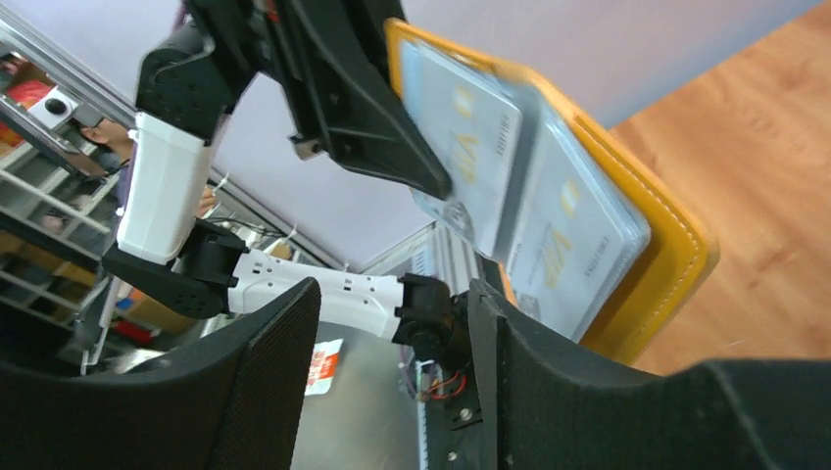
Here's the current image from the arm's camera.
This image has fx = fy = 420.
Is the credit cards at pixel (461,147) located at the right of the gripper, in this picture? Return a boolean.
True
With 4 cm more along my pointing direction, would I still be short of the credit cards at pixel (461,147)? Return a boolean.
True
